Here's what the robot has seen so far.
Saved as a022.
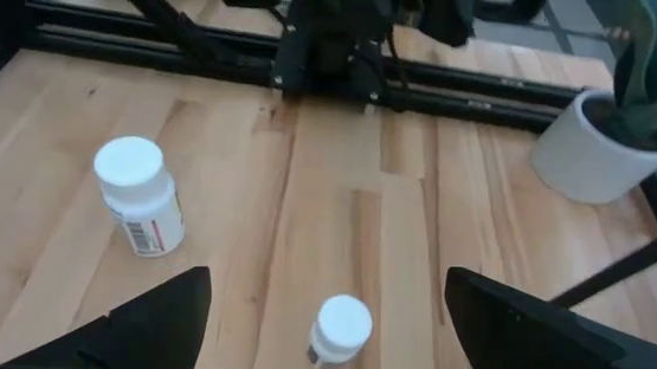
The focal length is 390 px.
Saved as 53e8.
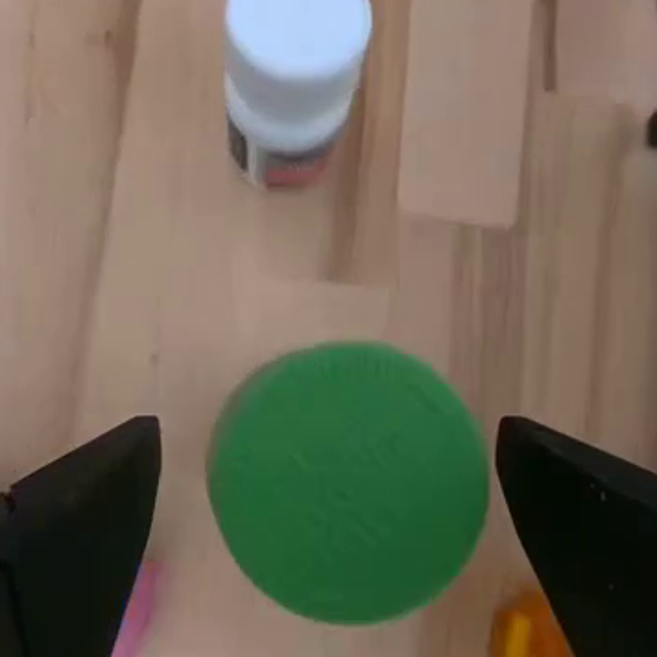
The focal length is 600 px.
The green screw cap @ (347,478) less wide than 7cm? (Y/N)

Y

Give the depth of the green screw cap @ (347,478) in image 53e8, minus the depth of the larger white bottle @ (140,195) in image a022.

-16.3cm

